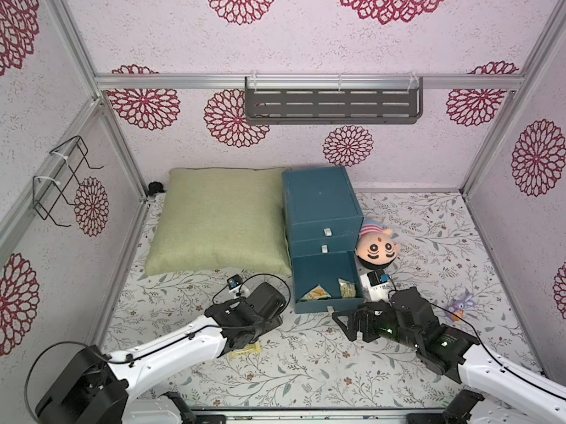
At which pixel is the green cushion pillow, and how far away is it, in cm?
(240, 224), 97.5 cm
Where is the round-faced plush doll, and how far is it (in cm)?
(376, 249), 97.4 cm
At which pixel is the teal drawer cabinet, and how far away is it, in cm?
(323, 210), 89.2 cm
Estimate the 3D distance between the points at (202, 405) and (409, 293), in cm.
54.3
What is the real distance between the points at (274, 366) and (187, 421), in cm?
25.9
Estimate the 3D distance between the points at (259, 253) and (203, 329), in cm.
40.7
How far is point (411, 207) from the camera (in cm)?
119.7
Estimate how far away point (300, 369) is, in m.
0.85
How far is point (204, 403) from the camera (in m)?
0.80
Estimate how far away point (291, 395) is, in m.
0.81
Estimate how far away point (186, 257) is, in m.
0.95
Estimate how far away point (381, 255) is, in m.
0.98
